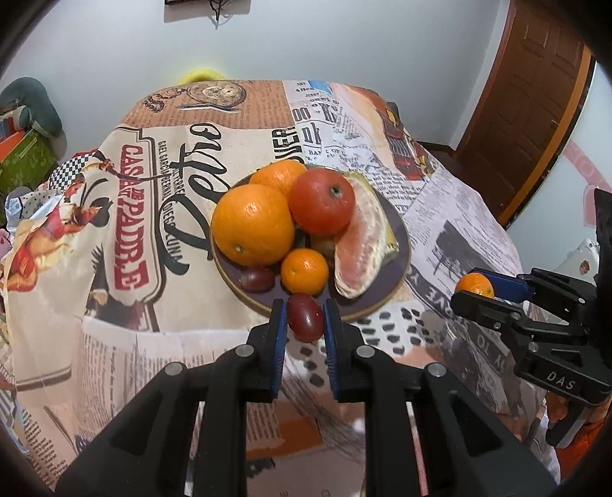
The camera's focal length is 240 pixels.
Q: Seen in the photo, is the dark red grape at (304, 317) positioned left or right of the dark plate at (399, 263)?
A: left
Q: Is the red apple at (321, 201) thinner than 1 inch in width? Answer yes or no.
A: no
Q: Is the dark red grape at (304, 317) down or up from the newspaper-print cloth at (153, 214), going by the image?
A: down
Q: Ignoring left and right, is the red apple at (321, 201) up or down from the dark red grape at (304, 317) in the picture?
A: up
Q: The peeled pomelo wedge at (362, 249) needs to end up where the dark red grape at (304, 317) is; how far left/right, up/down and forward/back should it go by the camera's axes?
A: left: 1.7 inches, then down: 1.3 inches, then back: 2.2 inches
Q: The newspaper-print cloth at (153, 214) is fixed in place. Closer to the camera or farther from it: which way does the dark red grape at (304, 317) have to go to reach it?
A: farther
